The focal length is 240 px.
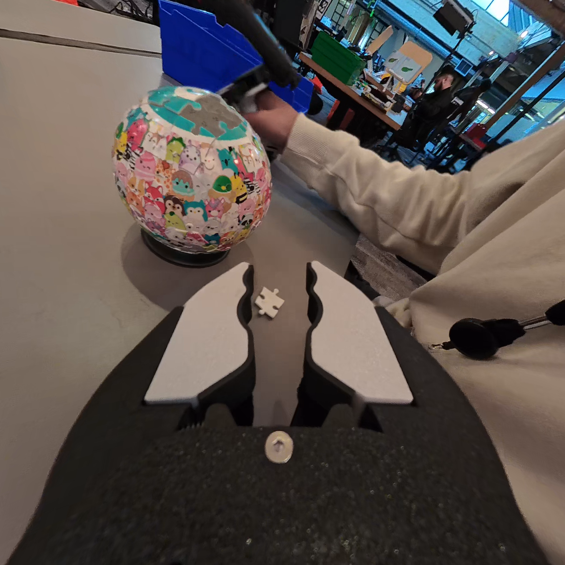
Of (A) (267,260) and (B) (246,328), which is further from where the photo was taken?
(A) (267,260)

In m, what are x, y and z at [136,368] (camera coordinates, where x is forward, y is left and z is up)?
(0.069, 0.043, -0.025)

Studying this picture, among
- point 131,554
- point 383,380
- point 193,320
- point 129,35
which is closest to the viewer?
point 131,554

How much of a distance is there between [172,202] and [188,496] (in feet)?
0.530

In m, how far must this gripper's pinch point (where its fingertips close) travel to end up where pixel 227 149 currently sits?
0.089

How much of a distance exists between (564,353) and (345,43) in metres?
5.981

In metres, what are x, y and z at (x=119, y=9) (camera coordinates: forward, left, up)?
(2.587, 1.778, 2.979)

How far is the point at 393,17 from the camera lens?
4.767 meters

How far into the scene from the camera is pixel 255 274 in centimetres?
27.0

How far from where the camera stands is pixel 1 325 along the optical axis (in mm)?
150

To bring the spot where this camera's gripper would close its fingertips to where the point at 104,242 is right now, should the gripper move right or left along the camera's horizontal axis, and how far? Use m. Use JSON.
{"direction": "left", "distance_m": 0.160}

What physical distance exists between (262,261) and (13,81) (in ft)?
1.201

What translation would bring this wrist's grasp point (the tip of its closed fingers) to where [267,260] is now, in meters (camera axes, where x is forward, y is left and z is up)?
(0.149, 0.017, 0.017)

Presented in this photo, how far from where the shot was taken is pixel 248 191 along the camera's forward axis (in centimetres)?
17.8

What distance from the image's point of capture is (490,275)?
24.2 centimetres

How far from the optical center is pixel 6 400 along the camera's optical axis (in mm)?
132

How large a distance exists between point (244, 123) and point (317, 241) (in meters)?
0.211

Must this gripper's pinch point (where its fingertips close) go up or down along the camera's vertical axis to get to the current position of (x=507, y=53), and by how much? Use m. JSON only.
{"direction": "up", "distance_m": 4.612}

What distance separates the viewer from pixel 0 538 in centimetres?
10.7

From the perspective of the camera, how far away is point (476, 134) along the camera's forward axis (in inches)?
161.21

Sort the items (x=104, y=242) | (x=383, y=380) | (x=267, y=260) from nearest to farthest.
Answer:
(x=383, y=380), (x=104, y=242), (x=267, y=260)

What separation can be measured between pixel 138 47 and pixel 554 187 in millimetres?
764

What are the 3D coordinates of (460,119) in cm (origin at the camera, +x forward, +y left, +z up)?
(313.6, -235.7, 215.9)

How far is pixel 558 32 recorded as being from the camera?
4177mm

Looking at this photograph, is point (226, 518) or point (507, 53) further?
point (507, 53)

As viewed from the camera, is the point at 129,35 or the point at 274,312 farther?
the point at 129,35
